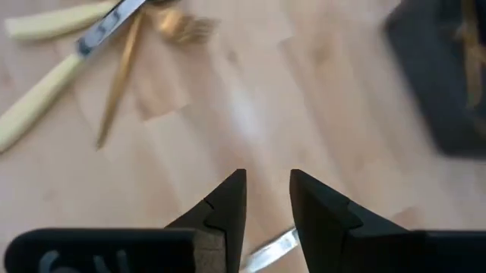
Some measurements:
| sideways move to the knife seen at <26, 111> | 20.2 cm to the left |
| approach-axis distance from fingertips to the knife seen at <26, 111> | 10.8 cm |
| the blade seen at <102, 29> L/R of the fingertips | left |
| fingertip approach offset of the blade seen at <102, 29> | 13.7 cm |
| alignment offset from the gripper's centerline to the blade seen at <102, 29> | 13.8 cm to the left and 6.9 cm up |
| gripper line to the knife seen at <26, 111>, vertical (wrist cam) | 0.3 cm up |
